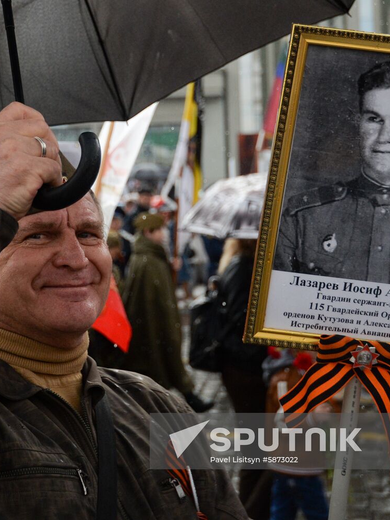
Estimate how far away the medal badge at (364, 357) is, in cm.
193.9
